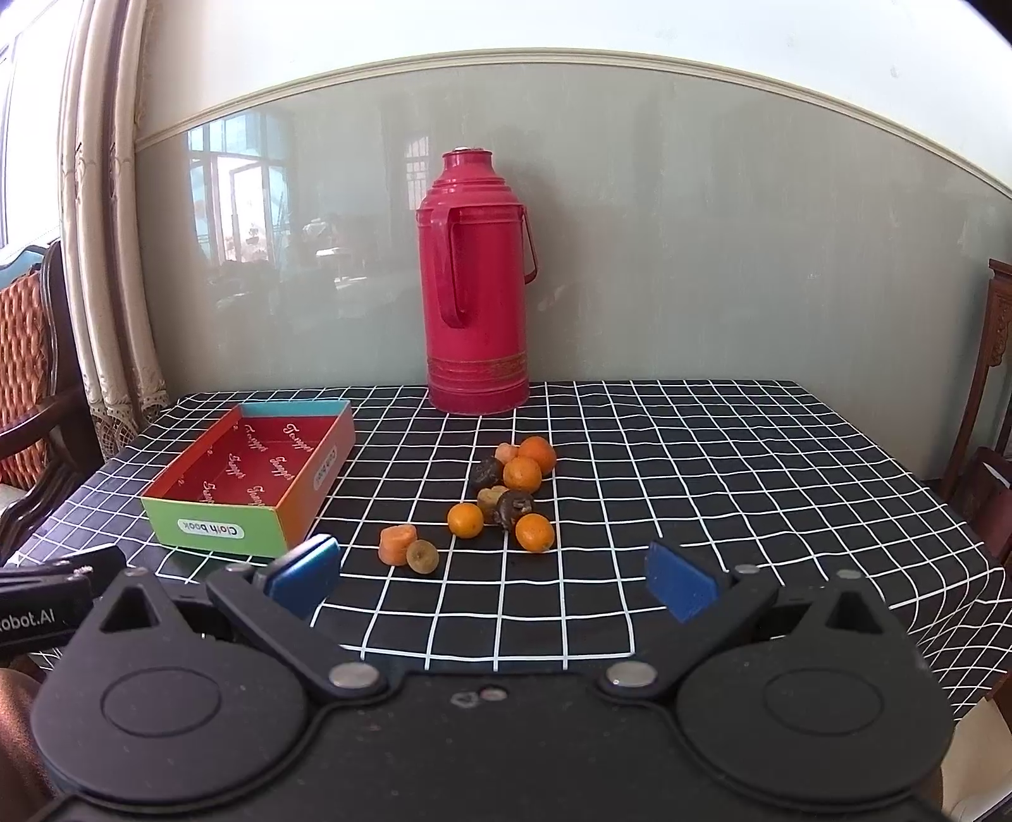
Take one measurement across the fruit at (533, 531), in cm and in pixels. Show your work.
Real size: about 3.3 cm
Opposite edges: (525, 515), (543, 551)
Size in pixels = sqrt((543 - 525)^2 + (551 - 515)^2) = 40 px
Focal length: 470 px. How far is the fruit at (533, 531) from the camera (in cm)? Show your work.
Depth = focal length * real size / size in pixels = 470 * 3.3 / 40 = 38.8 cm
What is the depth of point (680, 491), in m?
0.45
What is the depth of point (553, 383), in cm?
73.9
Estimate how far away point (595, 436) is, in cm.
56.7
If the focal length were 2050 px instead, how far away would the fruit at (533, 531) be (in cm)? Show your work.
Depth = focal length * real size / size in pixels = 2050 * 3.3 / 40 = 169.1 cm
